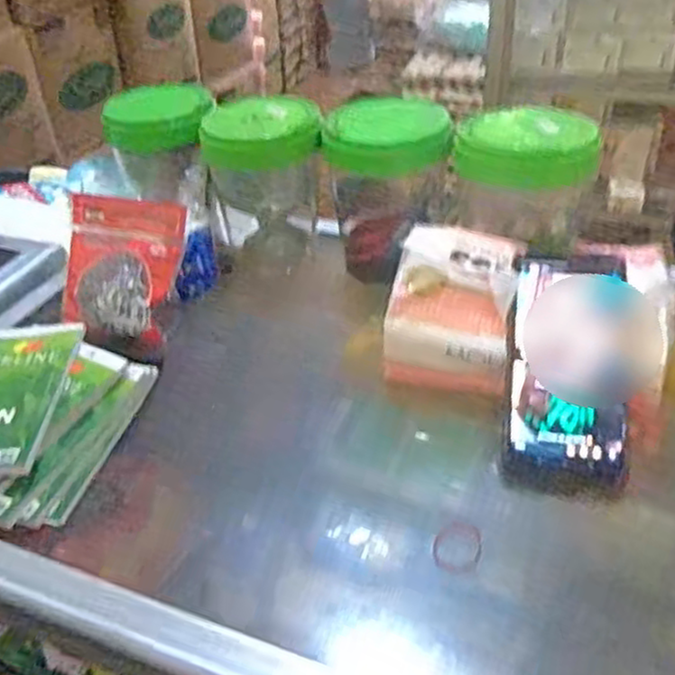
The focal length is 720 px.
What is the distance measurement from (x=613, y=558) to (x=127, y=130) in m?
0.591

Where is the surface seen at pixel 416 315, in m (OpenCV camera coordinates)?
(0.057, -0.016, 0.523)

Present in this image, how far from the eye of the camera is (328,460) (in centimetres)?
70.0

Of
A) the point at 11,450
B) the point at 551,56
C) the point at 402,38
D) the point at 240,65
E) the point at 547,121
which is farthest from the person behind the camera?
the point at 402,38

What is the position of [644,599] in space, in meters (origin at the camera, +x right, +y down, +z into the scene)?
(0.264, 0.226, 0.636)

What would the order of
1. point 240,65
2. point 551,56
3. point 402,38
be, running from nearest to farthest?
point 551,56 < point 240,65 < point 402,38

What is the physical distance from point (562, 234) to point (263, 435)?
0.333m

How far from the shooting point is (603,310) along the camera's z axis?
1.646ft

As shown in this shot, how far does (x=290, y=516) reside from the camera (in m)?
0.684

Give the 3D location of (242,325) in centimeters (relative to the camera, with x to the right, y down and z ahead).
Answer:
(-9.6, -1.2, 71.3)

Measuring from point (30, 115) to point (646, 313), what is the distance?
1.305 metres

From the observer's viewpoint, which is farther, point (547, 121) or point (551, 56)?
point (551, 56)

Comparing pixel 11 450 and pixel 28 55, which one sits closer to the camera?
pixel 11 450

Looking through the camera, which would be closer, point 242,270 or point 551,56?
point 242,270

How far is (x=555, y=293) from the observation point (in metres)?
0.514

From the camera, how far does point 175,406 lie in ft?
2.261

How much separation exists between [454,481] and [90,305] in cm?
36.7

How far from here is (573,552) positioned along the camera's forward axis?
65.9 centimetres

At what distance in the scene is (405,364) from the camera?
20.92 inches

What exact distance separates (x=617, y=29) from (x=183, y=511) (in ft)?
3.535

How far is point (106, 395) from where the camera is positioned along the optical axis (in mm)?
535

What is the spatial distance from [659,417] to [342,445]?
28.7 cm

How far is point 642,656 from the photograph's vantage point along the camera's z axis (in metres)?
0.625
